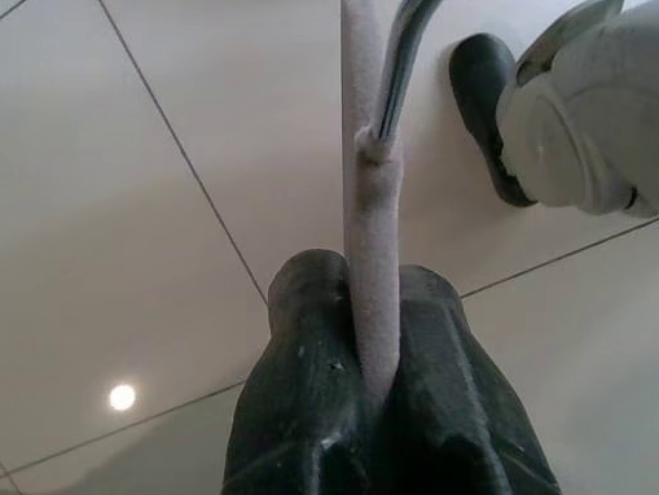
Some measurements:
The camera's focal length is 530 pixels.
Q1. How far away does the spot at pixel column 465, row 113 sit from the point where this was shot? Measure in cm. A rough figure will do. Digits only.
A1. 58

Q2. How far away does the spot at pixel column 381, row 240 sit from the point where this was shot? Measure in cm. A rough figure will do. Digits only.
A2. 7

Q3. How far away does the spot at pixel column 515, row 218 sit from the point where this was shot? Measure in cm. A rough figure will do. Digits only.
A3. 62

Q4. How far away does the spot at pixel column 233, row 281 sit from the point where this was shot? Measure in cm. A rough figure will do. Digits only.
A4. 70

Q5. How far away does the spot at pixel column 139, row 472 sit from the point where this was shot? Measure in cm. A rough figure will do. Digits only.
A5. 84

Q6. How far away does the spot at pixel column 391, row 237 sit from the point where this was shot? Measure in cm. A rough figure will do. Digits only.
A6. 7

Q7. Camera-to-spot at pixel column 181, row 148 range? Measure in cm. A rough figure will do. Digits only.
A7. 65

